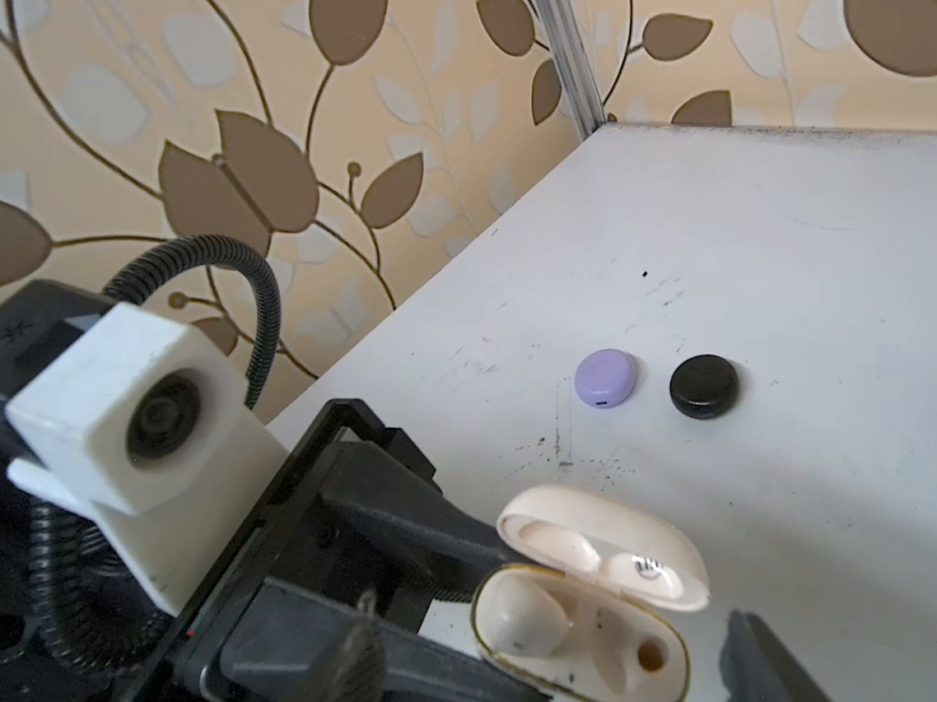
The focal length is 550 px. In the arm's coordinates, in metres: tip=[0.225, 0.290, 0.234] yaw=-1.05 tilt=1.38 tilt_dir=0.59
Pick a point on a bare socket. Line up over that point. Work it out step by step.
Bare socket: pixel (650, 653)
Going straight down, the gripper lands: below the image
Error right in the image ≈ 0.009 m
Error up in the image ≈ 0.016 m
Image right, in the arm's axes = (cos(yaw), sin(yaw)) = (cos(-1.05), sin(-1.05)) = (0.498, -0.867)
Image up, in the arm's axes = (-sin(yaw), cos(yaw)) = (0.867, 0.498)
Move = error right · image right + error up · image up = 0.009 · (0.498, -0.867) + 0.016 · (0.867, 0.498) = (0.018, 0.000) m
Target = tip + move = (0.225, 0.290) + (0.018, 0.000) = (0.243, 0.290) m
Length of the move = √(0.018² + 0.000²) = 0.018 m
Already lined up (within 0.02 m)? 0.018 < 0.02, so yes
